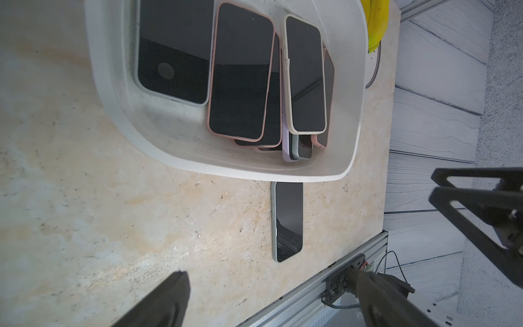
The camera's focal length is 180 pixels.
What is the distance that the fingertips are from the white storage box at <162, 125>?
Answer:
about 18.8 cm
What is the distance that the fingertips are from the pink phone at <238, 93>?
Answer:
about 20.5 cm
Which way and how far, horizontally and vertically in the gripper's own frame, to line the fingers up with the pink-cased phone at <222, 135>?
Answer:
left: 5.7 cm, up: 2.1 cm
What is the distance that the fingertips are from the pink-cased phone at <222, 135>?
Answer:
about 17.9 cm
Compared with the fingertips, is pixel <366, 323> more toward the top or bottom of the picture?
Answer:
bottom
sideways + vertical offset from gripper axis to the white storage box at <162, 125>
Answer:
left: 11.7 cm, up: 4.0 cm
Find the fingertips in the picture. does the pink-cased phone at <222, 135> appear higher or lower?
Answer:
higher
